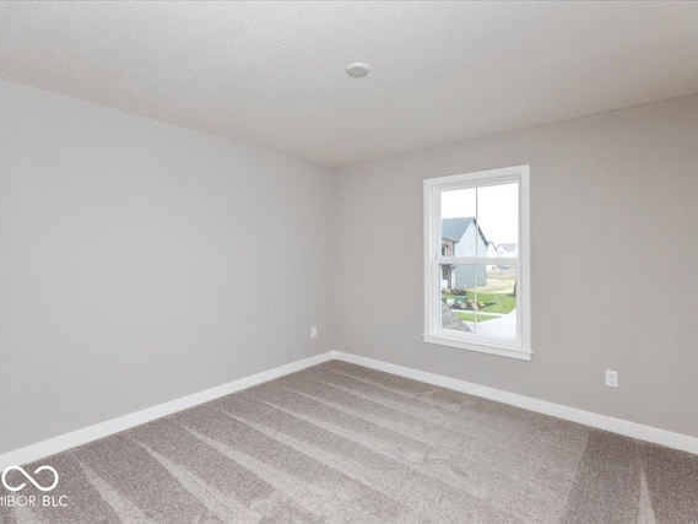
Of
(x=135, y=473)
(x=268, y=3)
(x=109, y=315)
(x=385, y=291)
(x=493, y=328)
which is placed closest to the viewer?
(x=268, y=3)

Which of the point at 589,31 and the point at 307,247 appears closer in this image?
the point at 589,31

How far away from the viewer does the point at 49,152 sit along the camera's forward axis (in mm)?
2541

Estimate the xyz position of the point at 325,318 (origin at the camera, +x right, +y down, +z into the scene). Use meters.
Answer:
(-0.28, 0.70, 4.58)

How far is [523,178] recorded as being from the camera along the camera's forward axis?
10.2 feet

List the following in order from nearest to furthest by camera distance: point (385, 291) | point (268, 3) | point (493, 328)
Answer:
point (268, 3)
point (493, 328)
point (385, 291)

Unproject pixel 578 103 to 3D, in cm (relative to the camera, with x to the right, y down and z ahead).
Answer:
(166, -114, 258)

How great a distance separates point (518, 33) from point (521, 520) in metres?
2.44

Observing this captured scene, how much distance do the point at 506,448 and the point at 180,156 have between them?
3.41 meters

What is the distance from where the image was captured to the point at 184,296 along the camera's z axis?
10.7 ft

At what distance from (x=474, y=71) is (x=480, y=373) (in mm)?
2560

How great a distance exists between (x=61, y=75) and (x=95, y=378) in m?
2.03

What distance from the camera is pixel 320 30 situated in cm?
179

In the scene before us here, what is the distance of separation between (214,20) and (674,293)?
3271mm

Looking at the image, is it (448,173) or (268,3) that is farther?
(448,173)

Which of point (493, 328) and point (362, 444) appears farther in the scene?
point (493, 328)

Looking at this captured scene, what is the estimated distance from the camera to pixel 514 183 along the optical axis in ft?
10.6

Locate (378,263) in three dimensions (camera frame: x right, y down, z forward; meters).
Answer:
(0.35, 0.01, 4.21)

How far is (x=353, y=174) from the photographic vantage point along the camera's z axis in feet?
14.6

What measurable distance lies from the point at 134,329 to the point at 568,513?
3126mm

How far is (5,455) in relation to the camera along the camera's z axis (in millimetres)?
2352

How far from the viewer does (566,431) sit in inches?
106

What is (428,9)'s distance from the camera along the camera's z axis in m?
1.63
